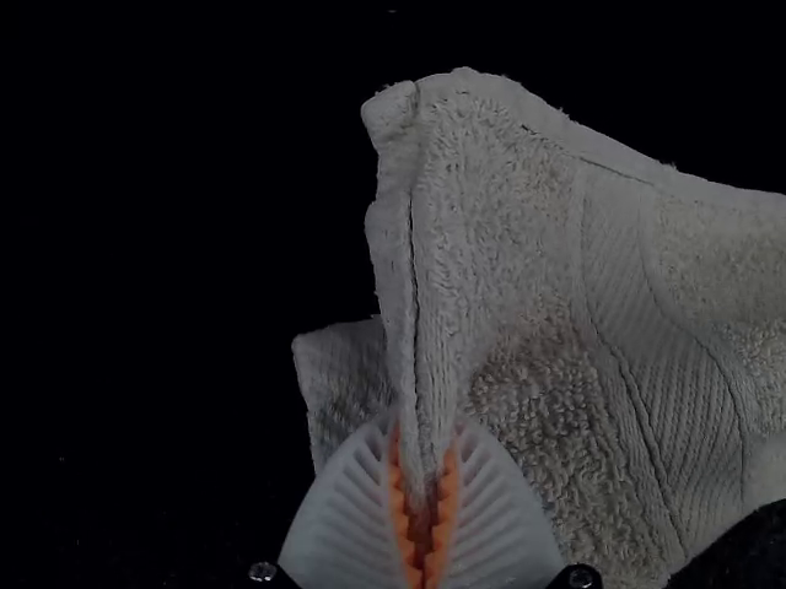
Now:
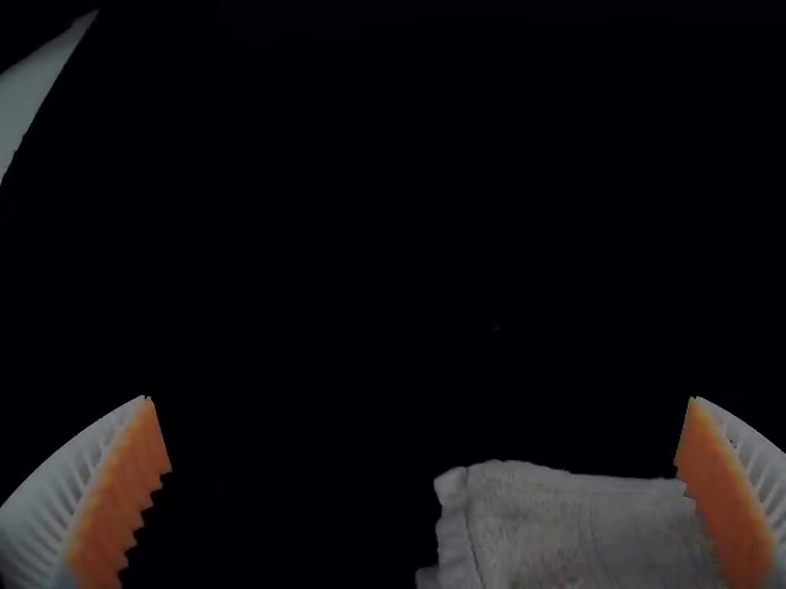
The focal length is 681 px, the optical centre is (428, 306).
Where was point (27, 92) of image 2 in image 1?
out of view
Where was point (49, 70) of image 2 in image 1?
out of view
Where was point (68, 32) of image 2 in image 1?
out of view
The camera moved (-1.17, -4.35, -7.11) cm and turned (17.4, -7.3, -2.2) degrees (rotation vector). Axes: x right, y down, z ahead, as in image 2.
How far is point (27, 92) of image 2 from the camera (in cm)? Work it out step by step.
In image 1: out of view, so can't triangulate
Depth ~ 52.8 cm
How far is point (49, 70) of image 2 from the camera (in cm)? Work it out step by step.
In image 1: out of view, so can't triangulate
Depth ~ 55.5 cm
